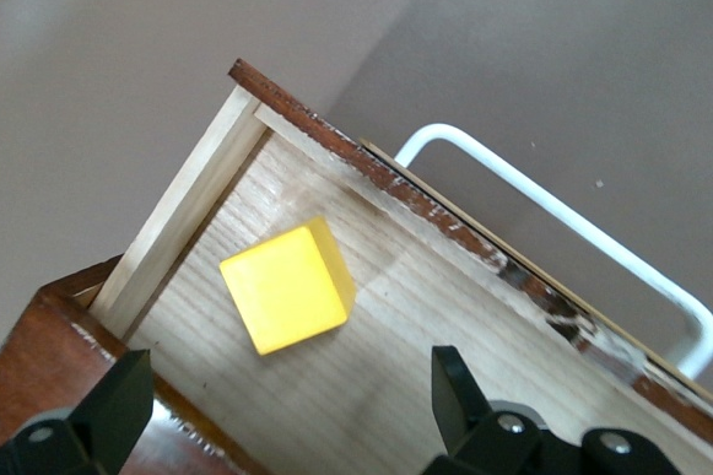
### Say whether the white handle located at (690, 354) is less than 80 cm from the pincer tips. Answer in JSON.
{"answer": true}

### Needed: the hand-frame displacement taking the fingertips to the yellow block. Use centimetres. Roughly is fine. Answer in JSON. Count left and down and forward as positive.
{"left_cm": 0, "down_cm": -1, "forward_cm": 5}

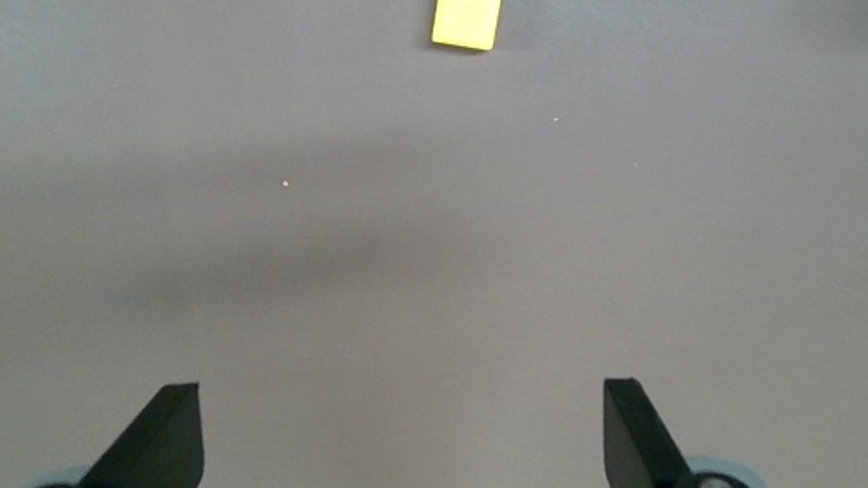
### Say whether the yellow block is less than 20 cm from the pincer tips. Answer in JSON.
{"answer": false}

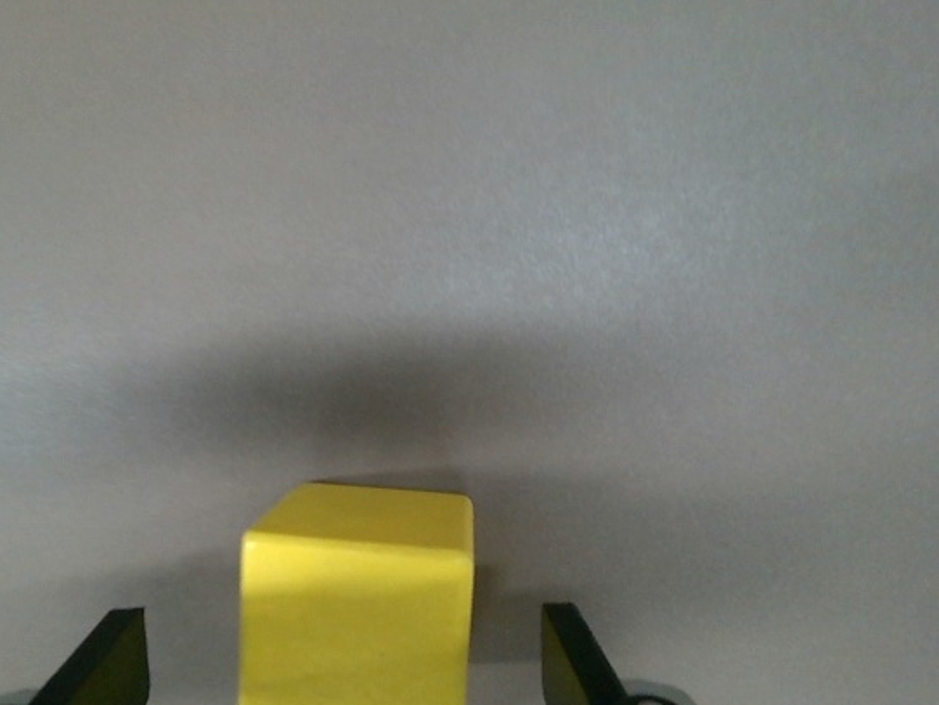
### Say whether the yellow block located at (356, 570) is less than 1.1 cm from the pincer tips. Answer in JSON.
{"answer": false}

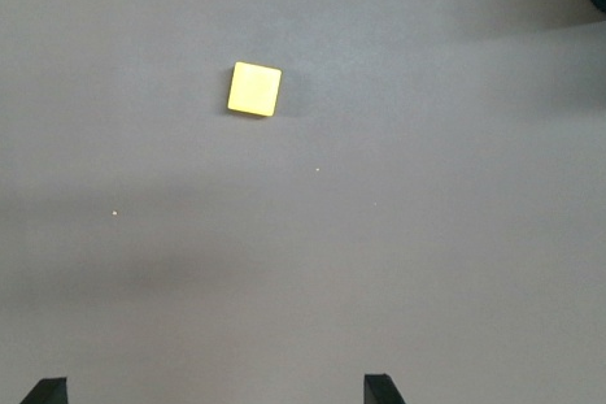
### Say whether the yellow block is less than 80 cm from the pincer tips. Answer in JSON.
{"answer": true}

